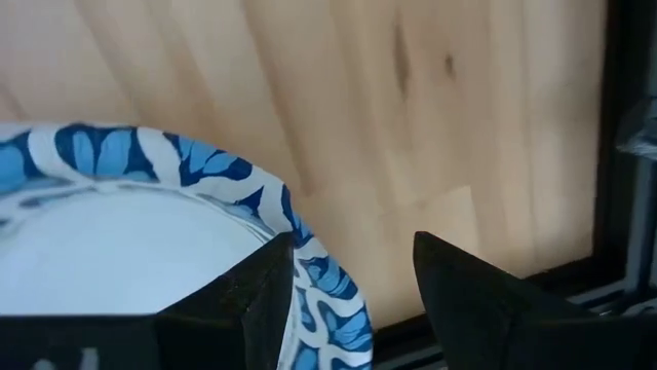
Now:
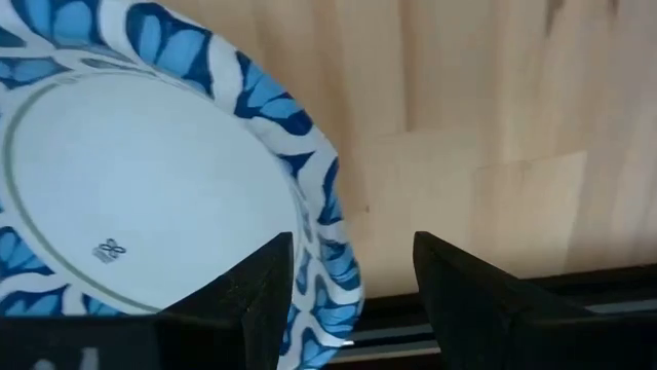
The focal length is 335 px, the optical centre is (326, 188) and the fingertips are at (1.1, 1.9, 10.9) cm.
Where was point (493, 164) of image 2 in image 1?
[392, 209]
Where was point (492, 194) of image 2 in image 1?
[399, 235]
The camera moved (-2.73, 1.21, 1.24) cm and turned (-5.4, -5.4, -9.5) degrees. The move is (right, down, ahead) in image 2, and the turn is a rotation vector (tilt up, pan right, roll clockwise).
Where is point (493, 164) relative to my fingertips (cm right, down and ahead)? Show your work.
Same point in image 1: (392, 209)
Lens distortion: small
With the camera's turn undone = (392, 209) rotated by (5.4, 5.4, 9.5) degrees = (423, 191)
Disparity in x = 423 − 493 = -70 px
Pixels from centre = 423 − 326 = 97 px
Depth = (focal length × move right − pixels from centre × move ahead) ÷ disparity = (335 × (-2.73) − 97 × 1.24) ÷ (-70) = (-914.55 − 120.28) ÷ (-70) = -1034.83 ÷ (-70) = 14.8 cm
Right of the camera = (x − centre x) × depth ÷ focal length = (493 − 326) × 14.8 ÷ 335 = 7.4 cm
Down from the camera = (y − centre y) × depth ÷ focal length = (164 − 188) × 14.8 ÷ 335 = -1.1 cm
From the fingertips = (right, down, depth) − fingertips = (7.4, -1.1, 14.8) − (1.1, 1.9, 10.9) = (6.3, -3.0, 3.9) cm
Would closing now pinch that exact spot? no
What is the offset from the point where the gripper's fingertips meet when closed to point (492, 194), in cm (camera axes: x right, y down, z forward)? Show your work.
Same point in image 1: (399, 235)
Lens distortion: small
With the camera's turn undone = (399, 235) rotated by (5.4, 5.4, 9.5) degrees = (425, 218)
Disparity in x = 425 − 492 = -67 px
Pixels from centre = 425 − 326 = 99 px
Depth = (focal length × move right − pixels from centre × move ahead) ÷ disparity = (335 × (-2.73) − 99 × 1.24) ÷ (-67) = (-914.55 − 122.76) ÷ (-67) = -1037.31 ÷ (-67) = 15.5 cm
Right of the camera = (x − centre x) × depth ÷ focal length = (492 − 326) × 15.5 ÷ 335 = 7.7 cm
Down from the camera = (y − centre y) × depth ÷ focal length = (194 − 188) × 15.5 ÷ 335 = 0.3 cm
From the fingertips = (right, down, depth) − fingertips = (7.7, 0.3, 15.5) − (1.1, 1.9, 10.9) = (6.6, -1.6, 4.6) cm
Would closing now pinch that exact spot? no
